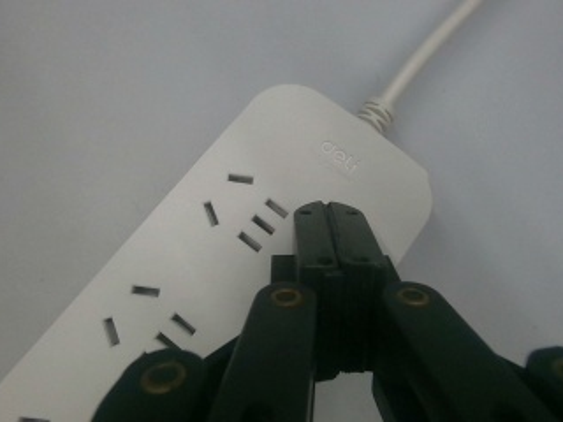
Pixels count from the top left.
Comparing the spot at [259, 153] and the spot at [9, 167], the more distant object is the spot at [9, 167].
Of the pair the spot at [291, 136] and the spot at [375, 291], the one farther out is the spot at [291, 136].
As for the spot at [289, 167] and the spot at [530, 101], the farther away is the spot at [530, 101].
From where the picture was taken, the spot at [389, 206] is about one hundred sixteen millimetres away.
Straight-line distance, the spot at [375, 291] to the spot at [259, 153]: sixty-two millimetres.
